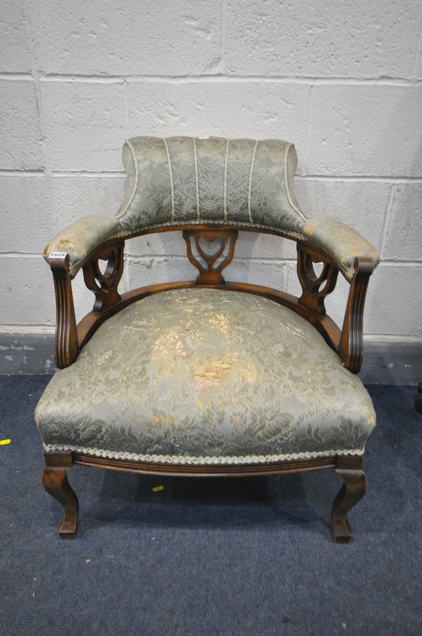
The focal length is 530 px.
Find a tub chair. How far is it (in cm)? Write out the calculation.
Pixel: (207, 334)
Endpoints: (194, 474), (226, 140)
Size in the image = √((226 - 194)² + (474 - 140)²) = 336 px
Actual size ≈ 62.3 cm
Distance = focal length × actual size / size in the image = 530 × 62.3 / 336 = 98.3 cm
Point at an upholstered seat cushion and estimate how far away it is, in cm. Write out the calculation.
Pixel: (206, 387)
Endpoints: (48, 384), (363, 387)
Size in the image = √((363 - 48)² + (387 - 384)²) = 315 px
Actual size ≈ 55.6 cm
Distance = focal length × actual size / size in the image = 530 × 55.6 / 315 = 93.5 cm
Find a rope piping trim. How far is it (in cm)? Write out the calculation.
Pixel: (201, 459)
Endpoints: (46, 449), (361, 454)
Size in the image = √((361 - 46)² + (454 - 449)²) = 315 px
Actual size ≈ 55.8 cm
Distance = focal length × actual size / size in the image = 530 × 55.8 / 315 = 93.9 cm
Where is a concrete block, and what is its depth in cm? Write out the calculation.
Pixel: (220, 110)
Endpoints: (129, 106), (307, 115)
Size in the image = √((307 - 129)² + (115 - 106)²) = 178 px
Actual size ≈ 43.8 cm
Distance = focal length × actual size / size in the image = 530 × 43.8 / 178 = 130.4 cm
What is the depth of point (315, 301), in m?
1.157
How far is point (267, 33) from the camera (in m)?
1.241
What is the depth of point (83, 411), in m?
0.922
